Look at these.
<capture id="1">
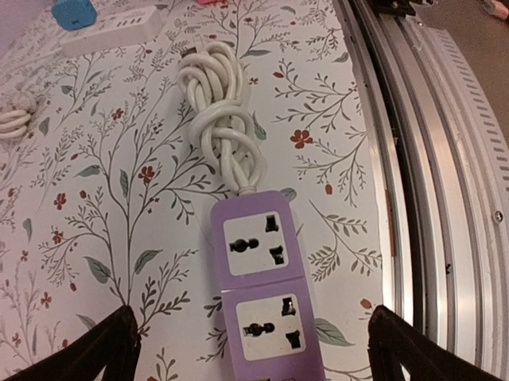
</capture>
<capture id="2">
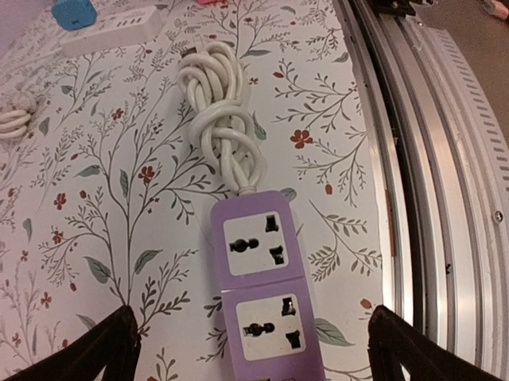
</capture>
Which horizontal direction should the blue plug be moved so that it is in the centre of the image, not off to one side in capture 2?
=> Right
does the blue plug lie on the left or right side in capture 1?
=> Left
